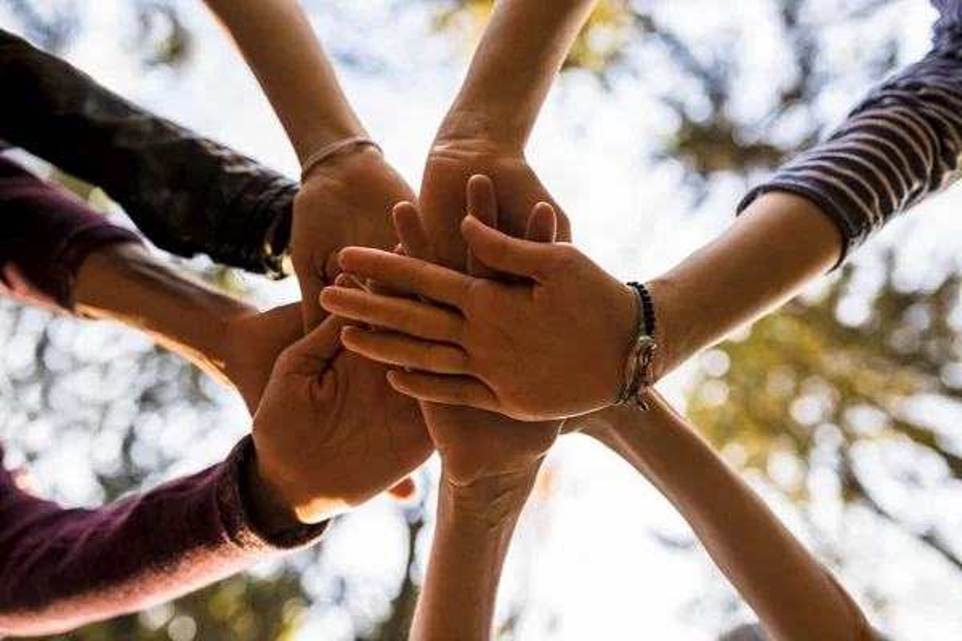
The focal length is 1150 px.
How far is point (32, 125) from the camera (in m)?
0.87
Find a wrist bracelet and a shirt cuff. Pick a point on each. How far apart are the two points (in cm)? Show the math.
Wrist bracelet: pixel (640, 353), depth ≈ 66.4 cm
Shirt cuff: pixel (820, 202), depth ≈ 70.5 cm
Gap in the image plane ≈ 14.7 cm
Depth gap = 70.5 - 66.4 = 4.1 cm
Total distance = sqrt(gap in the image plane^2 + depth gap^2) = sqrt(14.7^2 + 4.1^2) = 15.3 cm
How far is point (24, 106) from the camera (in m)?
0.87
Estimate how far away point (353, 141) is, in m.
0.82
